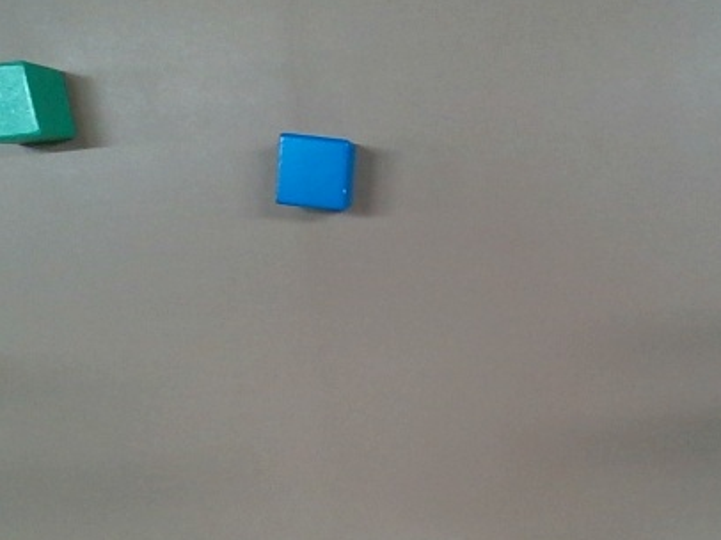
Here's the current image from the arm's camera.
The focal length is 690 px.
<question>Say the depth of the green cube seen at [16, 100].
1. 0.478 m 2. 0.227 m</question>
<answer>1. 0.478 m</answer>
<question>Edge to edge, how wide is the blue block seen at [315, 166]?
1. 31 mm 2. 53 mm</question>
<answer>2. 53 mm</answer>
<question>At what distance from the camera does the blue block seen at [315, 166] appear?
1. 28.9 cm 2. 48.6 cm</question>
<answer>2. 48.6 cm</answer>
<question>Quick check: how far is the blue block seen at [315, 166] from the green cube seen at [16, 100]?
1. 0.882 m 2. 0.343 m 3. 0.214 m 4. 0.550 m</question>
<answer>3. 0.214 m</answer>
